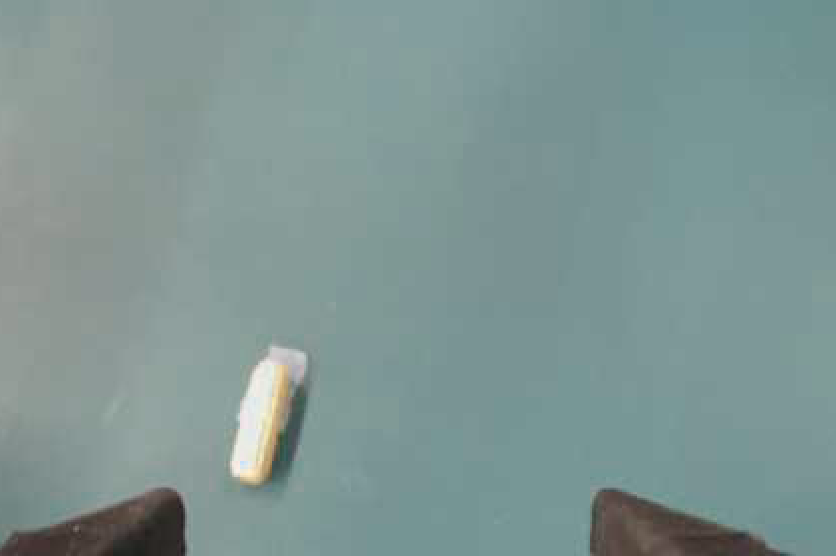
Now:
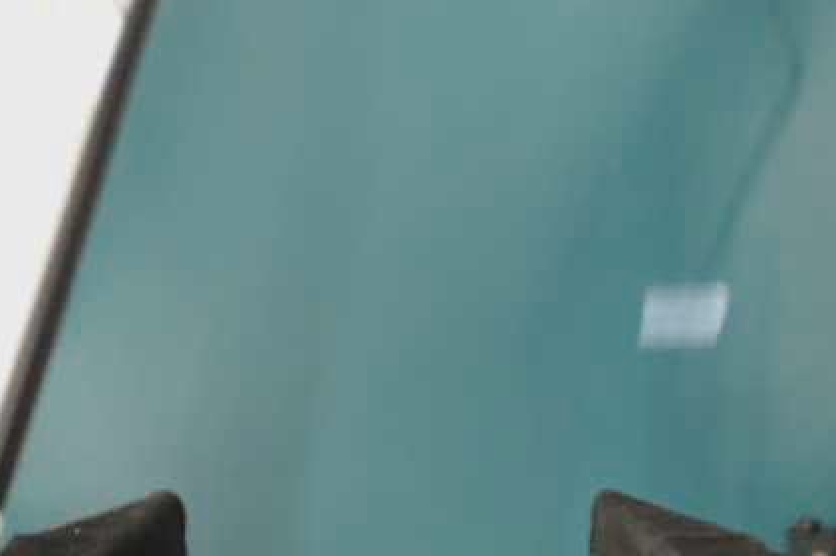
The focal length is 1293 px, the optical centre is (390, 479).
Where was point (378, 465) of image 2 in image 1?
[306, 120]
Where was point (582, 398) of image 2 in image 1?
[606, 44]
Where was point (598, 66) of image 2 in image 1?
out of view
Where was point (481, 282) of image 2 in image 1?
out of view
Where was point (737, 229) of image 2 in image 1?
out of view
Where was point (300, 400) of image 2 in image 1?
[202, 22]
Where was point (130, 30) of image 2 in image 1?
out of view
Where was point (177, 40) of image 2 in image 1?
out of view
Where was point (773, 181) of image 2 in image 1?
out of view
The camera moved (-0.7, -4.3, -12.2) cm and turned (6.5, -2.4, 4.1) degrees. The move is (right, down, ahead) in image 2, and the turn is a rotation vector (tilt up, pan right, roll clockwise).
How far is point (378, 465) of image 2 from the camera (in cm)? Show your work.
Match in image 1: (306, 120)
Lens distortion: small
With the camera's turn undone = (306, 120) rotated by (-6.5, 2.4, -4.1) degrees = (342, 279)
Disparity in y = 279 − 465 = -186 px
Pixels from centre = 279 − 479 = -200 px
Depth = (focal length × move down − pixels from centre × move ahead) / disparity = (1293 × (-4.3) − (-200) × (-12.2)) / (-186) = (-5559.9 − 2440) / (-186) = -7999.9 / (-186) = 43.0 cm
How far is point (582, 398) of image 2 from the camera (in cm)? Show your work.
Match in image 1: (606, 44)
Lens distortion: small
With the camera's turn undone = (606, 44) rotated by (-6.5, 2.4, -4.1) degrees = (629, 184)
Disparity in y = 184 − 398 = -214 px
Pixels from centre = 184 − 479 = -295 px
Depth = (focal length × move down − pixels from centre × move ahead) / disparity = (1293 × (-4.3) − (-295) × (-12.2)) / (-214) = (-5559.9 − 3599) / (-214) = -9158.9 / (-214) = 42.8 cm
